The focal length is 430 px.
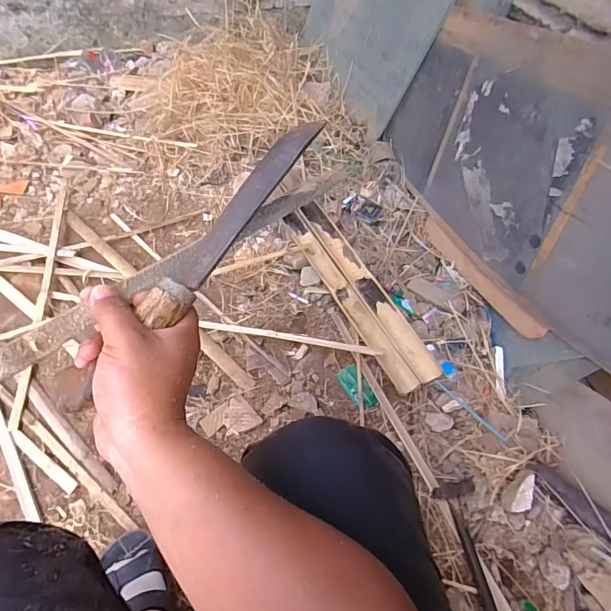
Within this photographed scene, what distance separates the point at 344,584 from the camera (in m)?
0.267

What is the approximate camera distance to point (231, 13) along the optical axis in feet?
5.040

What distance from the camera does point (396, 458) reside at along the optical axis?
428mm

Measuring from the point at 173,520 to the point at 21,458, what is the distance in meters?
0.737

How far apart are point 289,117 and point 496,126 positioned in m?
0.712

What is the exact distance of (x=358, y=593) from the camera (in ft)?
0.875

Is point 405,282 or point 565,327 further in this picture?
point 405,282

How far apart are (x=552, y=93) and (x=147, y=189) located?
1.067 m

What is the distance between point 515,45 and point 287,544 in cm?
99.3

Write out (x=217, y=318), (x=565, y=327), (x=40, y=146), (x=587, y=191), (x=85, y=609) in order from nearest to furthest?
1. (x=85, y=609)
2. (x=587, y=191)
3. (x=565, y=327)
4. (x=217, y=318)
5. (x=40, y=146)

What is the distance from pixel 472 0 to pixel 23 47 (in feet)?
5.454

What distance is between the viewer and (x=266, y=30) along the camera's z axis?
1613mm

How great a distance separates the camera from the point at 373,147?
4.442ft

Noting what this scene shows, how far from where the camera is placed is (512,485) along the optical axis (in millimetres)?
798

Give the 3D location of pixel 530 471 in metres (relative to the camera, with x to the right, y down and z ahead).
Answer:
(0.421, 0.310, 0.800)

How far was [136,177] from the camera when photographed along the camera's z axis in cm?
132.1

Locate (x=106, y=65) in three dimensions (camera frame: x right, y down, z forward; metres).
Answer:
(-0.782, -0.942, 1.675)

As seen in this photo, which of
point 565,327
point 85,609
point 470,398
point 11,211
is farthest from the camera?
point 11,211

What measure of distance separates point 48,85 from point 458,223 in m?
1.490

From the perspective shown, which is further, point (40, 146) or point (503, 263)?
point (40, 146)

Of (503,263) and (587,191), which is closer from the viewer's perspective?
(587,191)

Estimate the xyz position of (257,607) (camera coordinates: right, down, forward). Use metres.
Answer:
(-0.029, 0.183, 0.258)

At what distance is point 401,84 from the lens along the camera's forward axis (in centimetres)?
128.0
